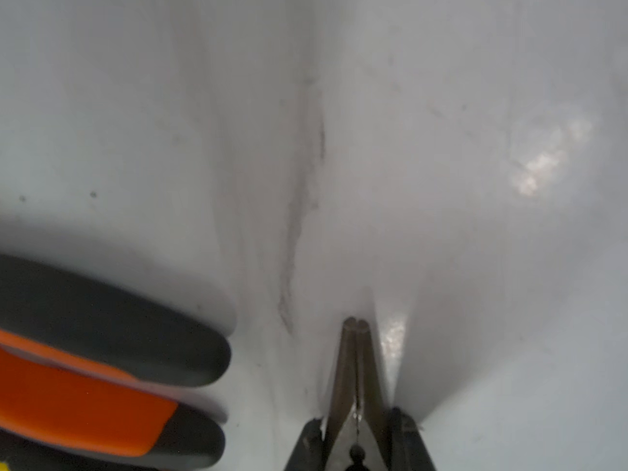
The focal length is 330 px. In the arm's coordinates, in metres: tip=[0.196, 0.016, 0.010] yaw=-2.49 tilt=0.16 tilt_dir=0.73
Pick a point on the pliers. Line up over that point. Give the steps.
Pliers: pixel (350, 443)
Going straight down, the gripper lands at: (360, 437)
Offset right in the image ~ 0.000 m
Offset up in the image ~ 0.015 m
Image right, in the arm's axes = (cos(yaw), sin(yaw)) = (cos(-2.49), sin(-2.49)) = (-0.795, -0.606)
Image up, in the arm's axes = (-sin(yaw), cos(yaw)) = (0.606, -0.795)
Move = offset right * image right + offset up * image up = 0.000 * (-0.795, -0.606) + 0.015 * (0.606, -0.795) = (0.009, -0.012) m
Goal = tip + move = (0.196, 0.016) + (0.009, -0.012) = (0.205, 0.004) m
Length of the move = sqrt(0.009**2 + (-0.012)**2) = 0.015 m
Already lined up (within 0.02 m)? 0.015 < 0.02, so yes
